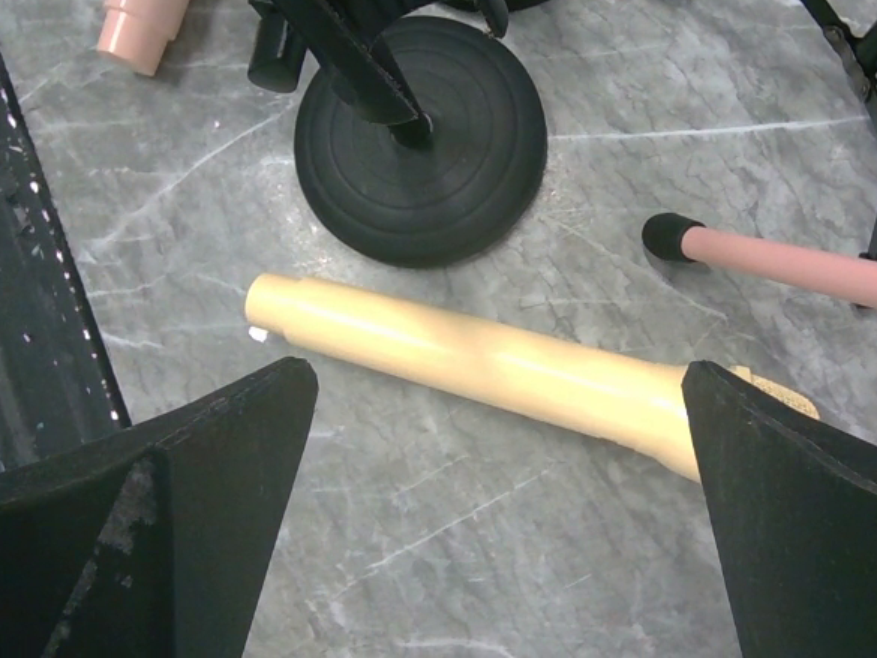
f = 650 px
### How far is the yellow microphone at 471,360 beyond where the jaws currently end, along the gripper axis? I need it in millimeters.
Roughly 65 mm.

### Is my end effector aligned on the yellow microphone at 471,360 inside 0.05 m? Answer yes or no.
no

